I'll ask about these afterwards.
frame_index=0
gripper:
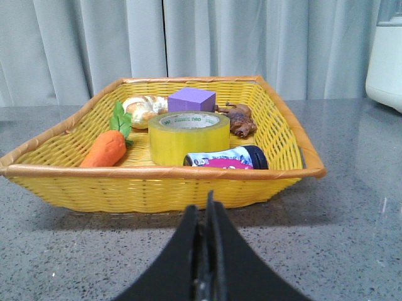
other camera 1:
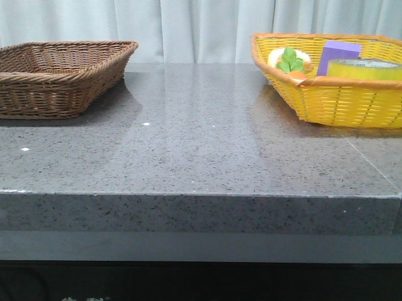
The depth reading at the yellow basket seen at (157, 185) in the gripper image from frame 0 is 27 cm.
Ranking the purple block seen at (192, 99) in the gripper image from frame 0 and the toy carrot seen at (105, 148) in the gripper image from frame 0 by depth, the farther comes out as the purple block.
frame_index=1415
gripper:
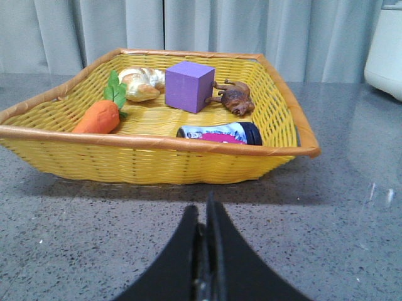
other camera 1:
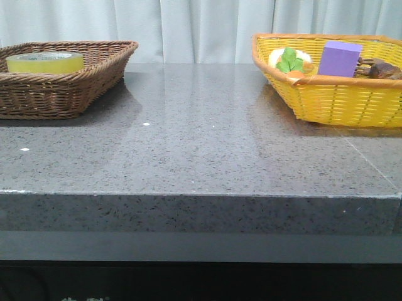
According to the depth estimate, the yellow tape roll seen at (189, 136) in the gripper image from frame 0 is 37 cm from the camera.
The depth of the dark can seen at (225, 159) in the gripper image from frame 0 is 31 cm.
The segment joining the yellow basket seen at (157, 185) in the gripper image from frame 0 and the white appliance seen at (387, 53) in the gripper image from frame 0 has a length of 54 cm.
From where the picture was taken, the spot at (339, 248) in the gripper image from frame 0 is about 26 cm away.
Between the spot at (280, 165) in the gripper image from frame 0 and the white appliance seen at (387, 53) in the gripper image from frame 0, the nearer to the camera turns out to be the spot at (280, 165) in the gripper image from frame 0.
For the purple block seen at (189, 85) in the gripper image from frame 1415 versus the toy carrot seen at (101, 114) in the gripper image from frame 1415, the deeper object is the purple block.
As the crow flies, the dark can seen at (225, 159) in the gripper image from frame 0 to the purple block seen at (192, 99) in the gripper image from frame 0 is 20 cm.
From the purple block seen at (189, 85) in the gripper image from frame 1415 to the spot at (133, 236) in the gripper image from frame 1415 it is 28 cm.
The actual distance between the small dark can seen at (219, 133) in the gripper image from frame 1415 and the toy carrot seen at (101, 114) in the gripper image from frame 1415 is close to 17 cm.
